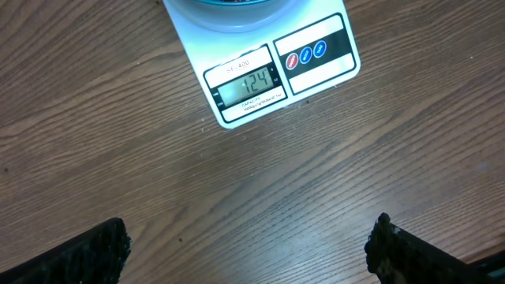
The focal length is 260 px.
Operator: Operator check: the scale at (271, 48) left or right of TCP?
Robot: Right
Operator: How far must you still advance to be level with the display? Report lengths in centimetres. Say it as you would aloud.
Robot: Eighteen centimetres
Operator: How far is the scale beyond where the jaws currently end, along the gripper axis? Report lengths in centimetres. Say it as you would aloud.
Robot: Nineteen centimetres
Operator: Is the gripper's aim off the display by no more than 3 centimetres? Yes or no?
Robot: Yes
